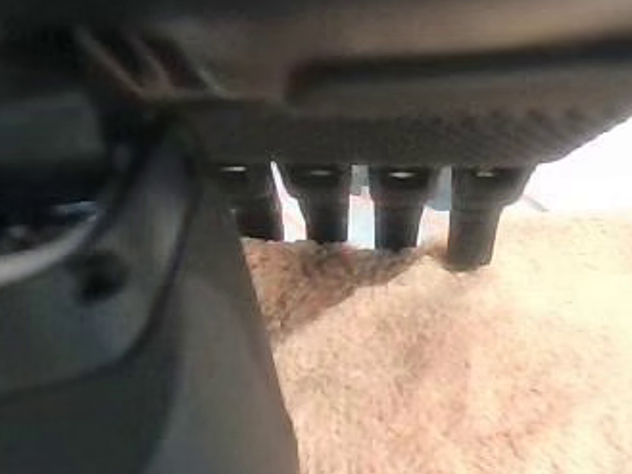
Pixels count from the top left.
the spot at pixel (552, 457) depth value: 118 millimeters.
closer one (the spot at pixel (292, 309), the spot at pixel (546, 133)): The spot at pixel (546, 133).
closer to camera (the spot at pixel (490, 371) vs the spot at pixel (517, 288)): The spot at pixel (490, 371).
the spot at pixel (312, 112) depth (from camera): 63 millimeters.
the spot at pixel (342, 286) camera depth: 156 millimeters.
